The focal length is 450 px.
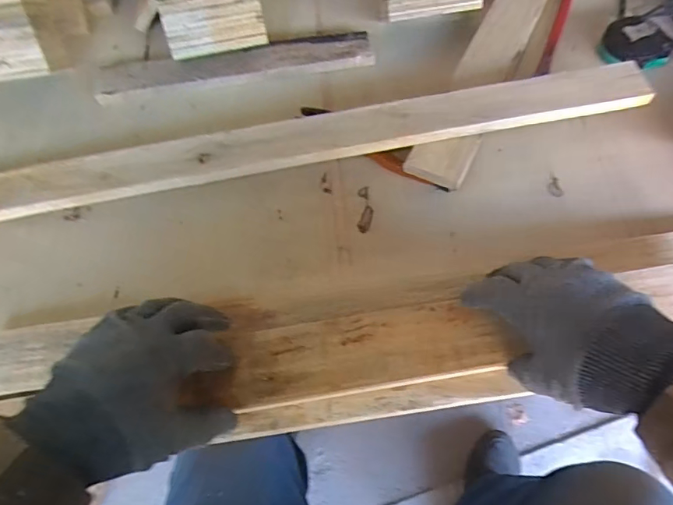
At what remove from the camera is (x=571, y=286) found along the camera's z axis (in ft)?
1.013

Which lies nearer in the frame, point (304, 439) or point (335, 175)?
point (335, 175)

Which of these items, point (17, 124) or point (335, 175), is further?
point (17, 124)

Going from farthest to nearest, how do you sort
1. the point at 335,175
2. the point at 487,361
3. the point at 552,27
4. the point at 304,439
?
the point at 304,439, the point at 552,27, the point at 335,175, the point at 487,361

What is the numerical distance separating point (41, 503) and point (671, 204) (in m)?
0.592

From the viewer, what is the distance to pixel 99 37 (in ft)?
2.142

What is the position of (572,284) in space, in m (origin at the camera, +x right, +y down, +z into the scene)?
(0.163, 0.022, 0.310)

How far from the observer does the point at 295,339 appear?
388mm

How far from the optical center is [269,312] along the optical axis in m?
0.435

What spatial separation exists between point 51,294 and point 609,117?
0.646 m

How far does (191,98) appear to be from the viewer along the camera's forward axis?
22.53 inches

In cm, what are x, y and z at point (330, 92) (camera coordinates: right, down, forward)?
(-0.7, -20.3, 56.8)

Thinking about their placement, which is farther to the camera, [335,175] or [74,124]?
[74,124]

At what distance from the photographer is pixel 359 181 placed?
508 mm

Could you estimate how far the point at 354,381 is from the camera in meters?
0.368

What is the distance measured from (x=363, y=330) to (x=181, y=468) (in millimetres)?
272

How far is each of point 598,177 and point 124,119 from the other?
0.575 metres

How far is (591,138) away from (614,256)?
0.152 meters

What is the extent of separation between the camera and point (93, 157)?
523 millimetres

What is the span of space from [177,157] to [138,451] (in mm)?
317

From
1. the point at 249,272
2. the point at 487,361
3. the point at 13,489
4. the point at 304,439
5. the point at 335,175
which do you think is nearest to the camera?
the point at 13,489

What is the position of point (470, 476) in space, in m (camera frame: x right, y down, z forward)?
(0.270, 0.450, 0.901)

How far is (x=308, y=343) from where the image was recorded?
38.5 cm
